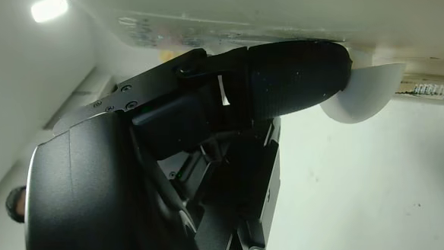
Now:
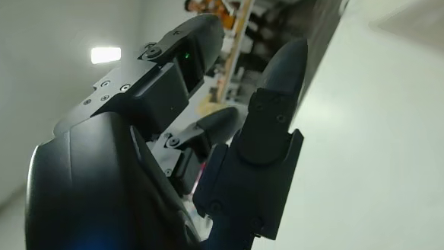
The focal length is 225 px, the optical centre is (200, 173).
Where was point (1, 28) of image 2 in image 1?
out of view
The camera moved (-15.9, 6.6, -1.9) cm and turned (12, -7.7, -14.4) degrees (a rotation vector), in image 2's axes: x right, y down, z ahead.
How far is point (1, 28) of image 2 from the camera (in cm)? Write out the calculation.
Match in image 1: out of view, so can't triangulate
Depth ≈ 241.6 cm
